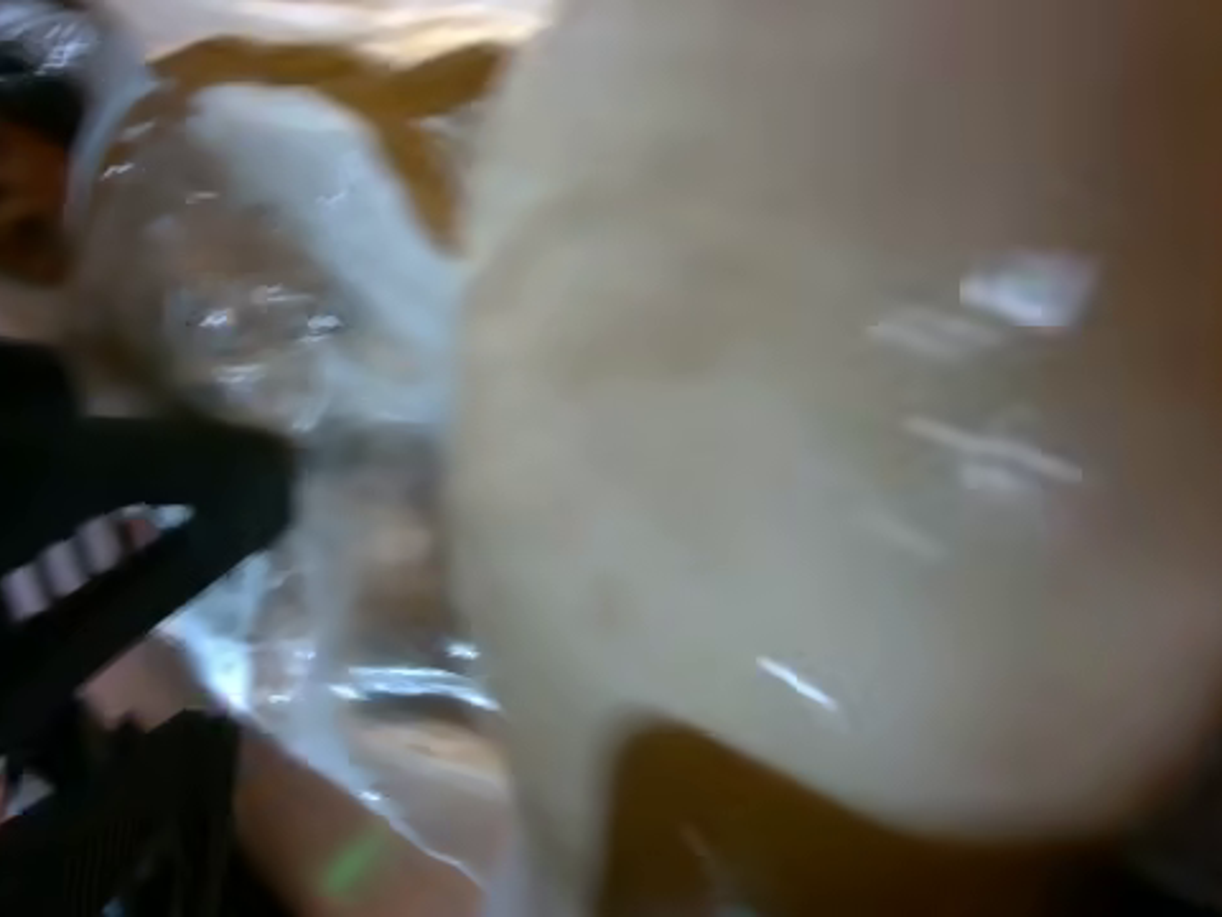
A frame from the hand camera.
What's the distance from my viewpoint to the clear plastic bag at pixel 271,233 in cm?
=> 10.8
